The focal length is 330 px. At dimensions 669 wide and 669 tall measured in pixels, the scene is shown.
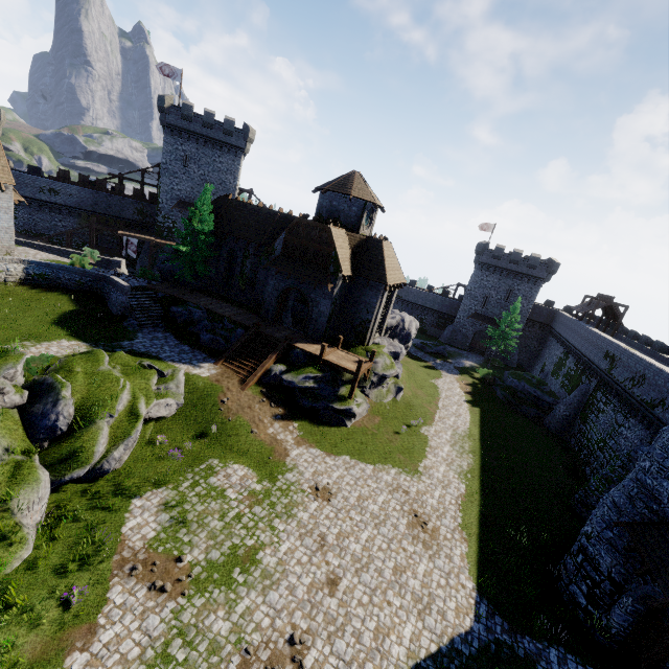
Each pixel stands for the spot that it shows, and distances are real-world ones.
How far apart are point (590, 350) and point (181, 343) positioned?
38517 mm

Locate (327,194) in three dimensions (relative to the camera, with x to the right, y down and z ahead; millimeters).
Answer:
(-578, -11870, 28453)

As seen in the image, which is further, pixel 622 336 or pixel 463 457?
pixel 622 336

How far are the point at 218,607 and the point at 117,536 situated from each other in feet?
15.9

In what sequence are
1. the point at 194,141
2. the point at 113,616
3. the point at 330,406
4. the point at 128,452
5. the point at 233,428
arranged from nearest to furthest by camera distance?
the point at 113,616, the point at 128,452, the point at 233,428, the point at 330,406, the point at 194,141

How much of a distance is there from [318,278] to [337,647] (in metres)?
20.8

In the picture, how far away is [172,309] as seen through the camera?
27375 mm

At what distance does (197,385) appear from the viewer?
21.1 m

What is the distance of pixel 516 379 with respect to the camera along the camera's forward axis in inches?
1540

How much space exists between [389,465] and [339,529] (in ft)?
21.1

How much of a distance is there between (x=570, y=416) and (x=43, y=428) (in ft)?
131

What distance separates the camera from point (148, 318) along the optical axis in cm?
2683

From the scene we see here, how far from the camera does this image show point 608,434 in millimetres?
25750

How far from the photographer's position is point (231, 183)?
47.3 metres

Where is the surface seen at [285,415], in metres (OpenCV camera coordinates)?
(-3.26, 5.44, 22.47)

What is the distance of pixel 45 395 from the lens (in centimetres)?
1493

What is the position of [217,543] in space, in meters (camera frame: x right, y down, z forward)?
(-4.75, 8.50, 13.64)

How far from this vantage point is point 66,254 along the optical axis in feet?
114

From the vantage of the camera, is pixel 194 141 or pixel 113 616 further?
pixel 194 141

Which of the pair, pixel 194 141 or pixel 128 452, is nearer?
pixel 128 452

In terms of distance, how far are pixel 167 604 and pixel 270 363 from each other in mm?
14625

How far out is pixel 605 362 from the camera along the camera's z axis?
2964 cm

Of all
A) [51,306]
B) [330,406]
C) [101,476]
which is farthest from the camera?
[51,306]
